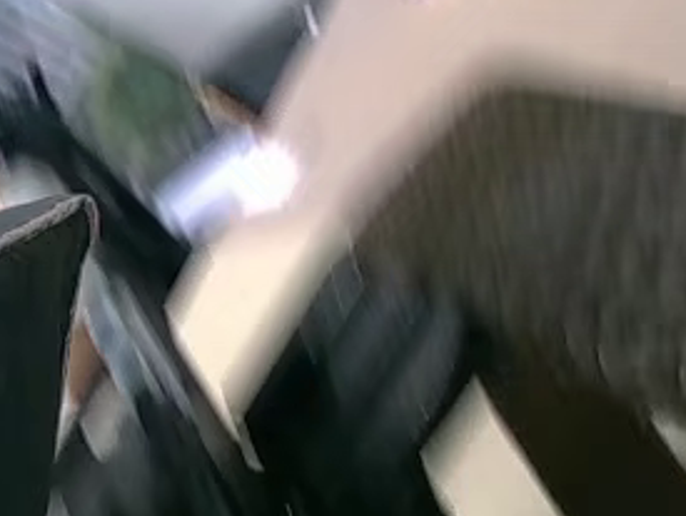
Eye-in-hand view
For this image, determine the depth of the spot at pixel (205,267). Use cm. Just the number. 66.7
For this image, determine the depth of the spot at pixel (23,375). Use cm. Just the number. 8.4
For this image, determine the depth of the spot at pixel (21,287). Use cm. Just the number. 8.5
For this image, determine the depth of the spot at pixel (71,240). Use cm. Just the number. 10.1
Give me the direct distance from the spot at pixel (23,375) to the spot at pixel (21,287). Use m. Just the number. 0.007
